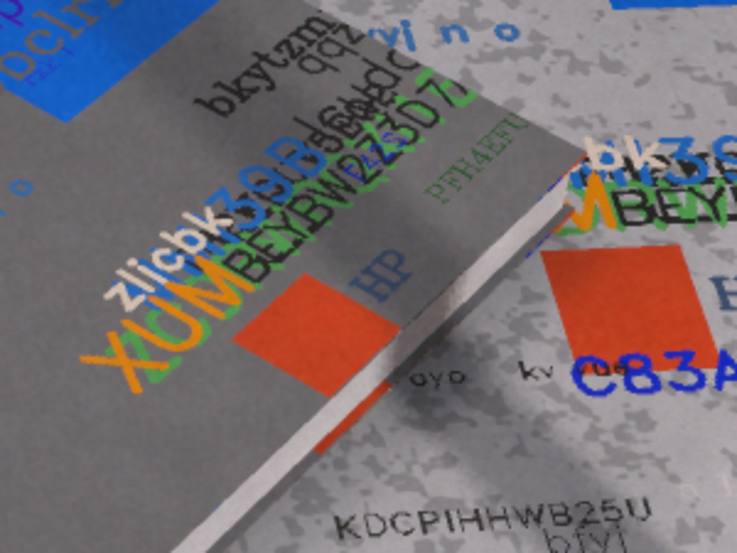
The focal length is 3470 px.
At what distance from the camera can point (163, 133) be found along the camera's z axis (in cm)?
64.6

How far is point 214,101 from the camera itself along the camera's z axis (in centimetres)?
65.4

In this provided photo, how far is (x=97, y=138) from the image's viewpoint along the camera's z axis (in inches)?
25.32

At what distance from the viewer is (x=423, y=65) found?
66.9cm

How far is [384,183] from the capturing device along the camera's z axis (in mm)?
643

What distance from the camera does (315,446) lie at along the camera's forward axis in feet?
2.013

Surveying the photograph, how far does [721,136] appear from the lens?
69.0 cm

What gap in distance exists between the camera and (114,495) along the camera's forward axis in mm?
580

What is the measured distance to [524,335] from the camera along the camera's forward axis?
25.32 inches
